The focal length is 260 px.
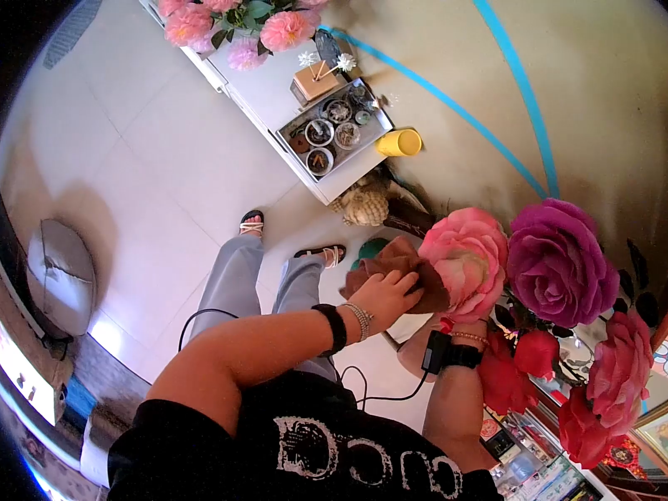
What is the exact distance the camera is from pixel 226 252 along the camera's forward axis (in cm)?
88.7

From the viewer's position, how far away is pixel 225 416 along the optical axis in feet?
0.588

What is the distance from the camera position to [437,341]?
373 millimetres

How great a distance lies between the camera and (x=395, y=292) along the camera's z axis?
37.8 cm

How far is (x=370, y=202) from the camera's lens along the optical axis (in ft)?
3.120

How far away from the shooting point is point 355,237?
1.232 metres

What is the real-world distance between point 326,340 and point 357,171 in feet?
2.156

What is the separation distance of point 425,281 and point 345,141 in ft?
1.748

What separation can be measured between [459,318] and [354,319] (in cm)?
18.3

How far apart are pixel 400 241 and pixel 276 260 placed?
75.6 cm

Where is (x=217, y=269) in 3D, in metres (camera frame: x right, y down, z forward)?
(-0.377, 0.055, 0.769)

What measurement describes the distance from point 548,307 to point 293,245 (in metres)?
1.025

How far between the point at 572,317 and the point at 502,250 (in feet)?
0.515

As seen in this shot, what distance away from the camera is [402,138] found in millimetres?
661

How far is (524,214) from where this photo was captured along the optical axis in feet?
1.000

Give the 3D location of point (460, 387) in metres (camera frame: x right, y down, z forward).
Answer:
(0.189, 0.210, 0.317)

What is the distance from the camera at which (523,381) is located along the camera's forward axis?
319 millimetres

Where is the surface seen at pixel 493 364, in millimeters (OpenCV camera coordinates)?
(260, 188, 333)
